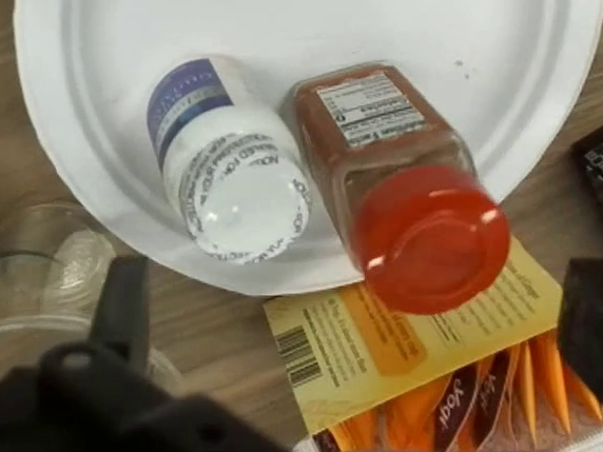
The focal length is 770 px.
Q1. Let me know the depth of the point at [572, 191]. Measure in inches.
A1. 14.5in

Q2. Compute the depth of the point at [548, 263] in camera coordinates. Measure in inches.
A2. 15.3in

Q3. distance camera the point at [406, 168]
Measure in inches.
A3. 9.6in

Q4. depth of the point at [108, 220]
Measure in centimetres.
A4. 29.5cm

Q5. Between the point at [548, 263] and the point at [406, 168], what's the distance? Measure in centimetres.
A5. 17.2cm

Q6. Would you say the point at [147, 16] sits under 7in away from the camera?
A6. no

